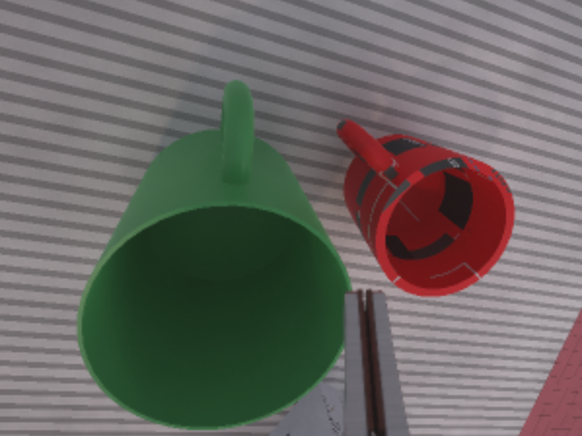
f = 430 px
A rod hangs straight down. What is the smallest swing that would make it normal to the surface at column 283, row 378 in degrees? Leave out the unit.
90

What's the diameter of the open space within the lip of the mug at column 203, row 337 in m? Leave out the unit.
0.086

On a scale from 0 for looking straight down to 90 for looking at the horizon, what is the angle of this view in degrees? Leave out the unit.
25

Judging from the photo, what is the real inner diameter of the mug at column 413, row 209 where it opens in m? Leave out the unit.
0.063

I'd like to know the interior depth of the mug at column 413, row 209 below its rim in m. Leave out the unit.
0.062

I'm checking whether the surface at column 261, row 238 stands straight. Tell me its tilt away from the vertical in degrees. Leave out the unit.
90

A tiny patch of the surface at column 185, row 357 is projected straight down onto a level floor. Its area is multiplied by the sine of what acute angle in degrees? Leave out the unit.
0

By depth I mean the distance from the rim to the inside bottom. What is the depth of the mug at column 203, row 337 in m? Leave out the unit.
0.103

